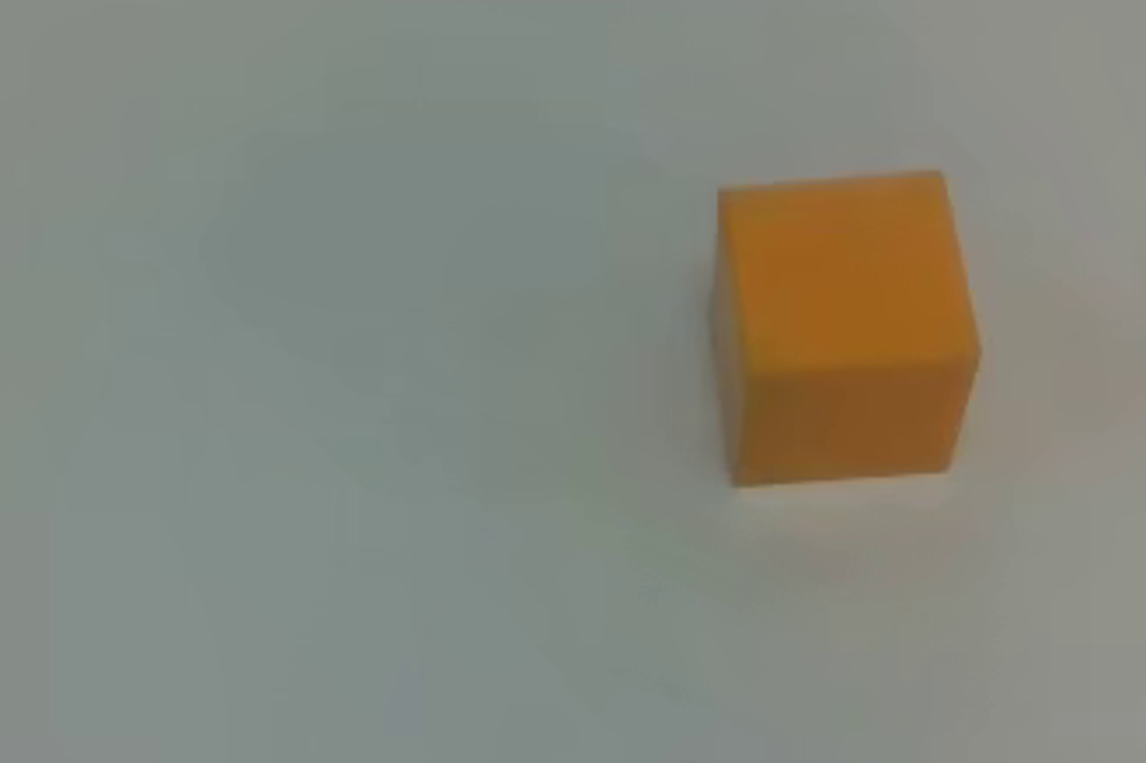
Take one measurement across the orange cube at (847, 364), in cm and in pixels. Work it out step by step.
Physical size ~ 5.5 cm
Edge pixels: (833, 178), (856, 480)
Size in the image = sqrt((856 - 833)**2 + (480 - 178)**2) = 303 px
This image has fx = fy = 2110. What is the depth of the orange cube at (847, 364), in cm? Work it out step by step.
Distance from the camera = focal length * physical size / size in the image = 2110 * 5.5 / 303 = 38.3 cm
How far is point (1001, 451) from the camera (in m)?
0.40
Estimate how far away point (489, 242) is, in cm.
42.9
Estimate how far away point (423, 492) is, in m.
0.40
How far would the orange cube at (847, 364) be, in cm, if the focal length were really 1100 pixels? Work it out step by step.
Distance from the camera = focal length * physical size / size in the image = 1100 * 5.5 / 303 = 20.0 cm
